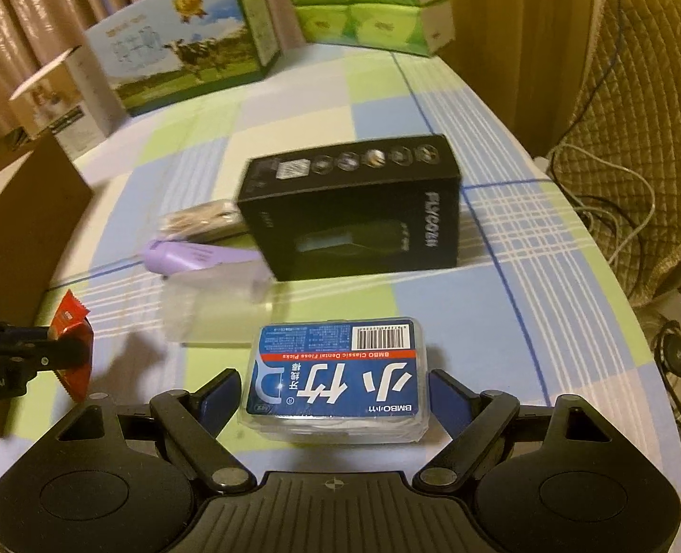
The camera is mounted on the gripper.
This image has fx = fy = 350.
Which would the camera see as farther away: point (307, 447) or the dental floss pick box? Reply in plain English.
Farther: point (307, 447)

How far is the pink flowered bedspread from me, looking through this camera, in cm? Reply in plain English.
I don't see any pink flowered bedspread in this image.

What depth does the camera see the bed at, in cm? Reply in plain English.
There isn't a bed in this view.

